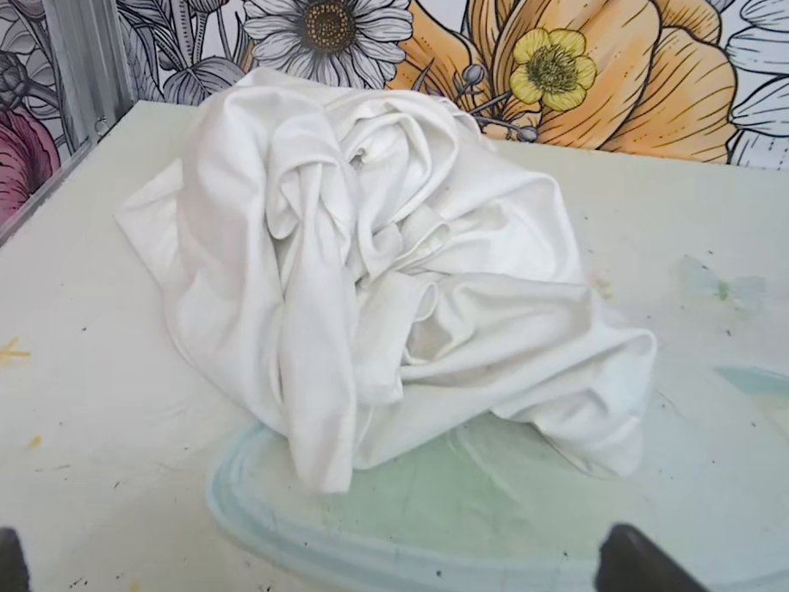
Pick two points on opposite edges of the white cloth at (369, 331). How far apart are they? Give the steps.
True span ≈ 16.0 cm
Edge pixels: (268, 425), (540, 174)
Span in the image = √((540 - 268)² + (425 - 174)²) = 370 px
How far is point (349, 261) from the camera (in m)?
0.219
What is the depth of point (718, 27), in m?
0.385
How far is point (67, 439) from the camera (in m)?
0.245
